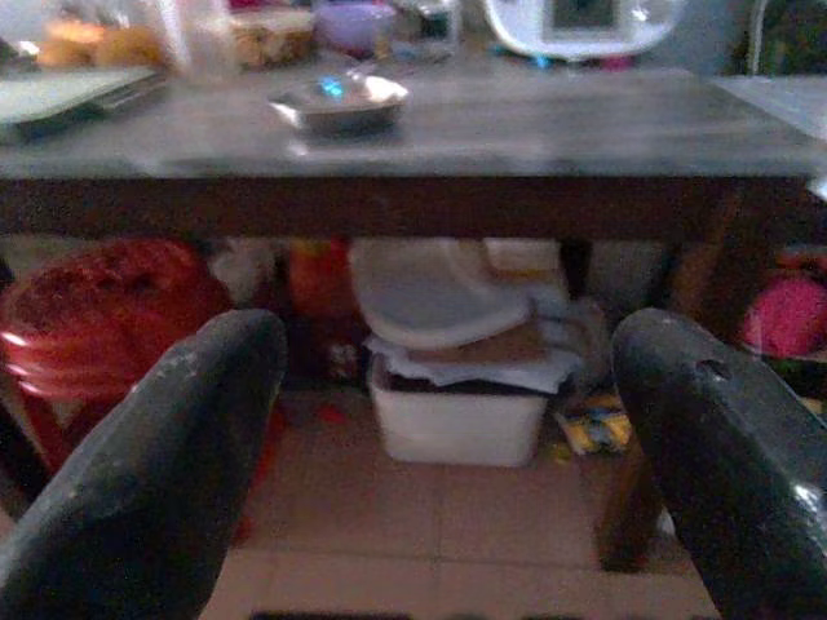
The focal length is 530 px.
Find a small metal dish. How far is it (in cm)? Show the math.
Position in the image: (359, 93)
Edge pixels: (274, 107), (403, 101)
Size in pixels = √((403 − 274)² + (107 − 101)²) = 129 px
Real size ≈ 12.3 cm
Depth = focal length × real size ÷ size in pixels = 530 × 12.3 ÷ 129 = 50.5 cm
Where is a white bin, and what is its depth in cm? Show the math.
Position in the image: (429, 426)
Edge pixels: (373, 403), (535, 444)
Size in pixels = √((535 − 373)² + (444 − 403)²) = 167 px
Real size ≈ 30.8 cm
Depth = focal length × real size ÷ size in pixels = 530 × 30.8 ÷ 167 = 97.7 cm
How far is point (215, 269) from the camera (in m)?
0.998
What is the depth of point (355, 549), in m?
0.883
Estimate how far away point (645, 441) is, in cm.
8.8
